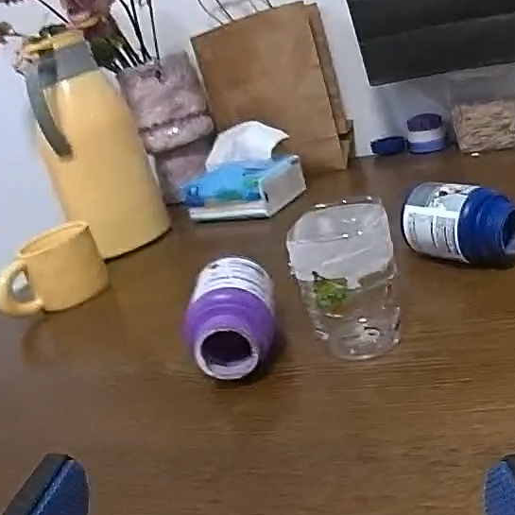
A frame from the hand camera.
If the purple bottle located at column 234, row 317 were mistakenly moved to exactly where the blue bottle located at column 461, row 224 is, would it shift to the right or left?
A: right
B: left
A
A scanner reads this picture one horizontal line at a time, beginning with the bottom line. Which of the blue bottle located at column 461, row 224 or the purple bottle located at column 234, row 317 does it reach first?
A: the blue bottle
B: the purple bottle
B
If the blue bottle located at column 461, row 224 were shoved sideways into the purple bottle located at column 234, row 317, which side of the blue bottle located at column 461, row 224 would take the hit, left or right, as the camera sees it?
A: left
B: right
A
